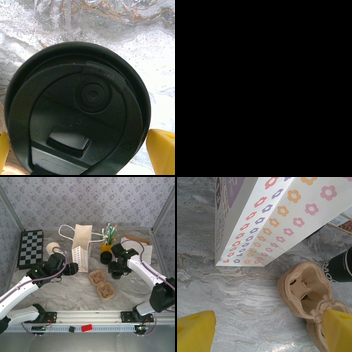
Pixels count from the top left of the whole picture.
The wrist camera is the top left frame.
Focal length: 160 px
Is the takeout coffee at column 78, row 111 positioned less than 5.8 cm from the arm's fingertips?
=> Yes
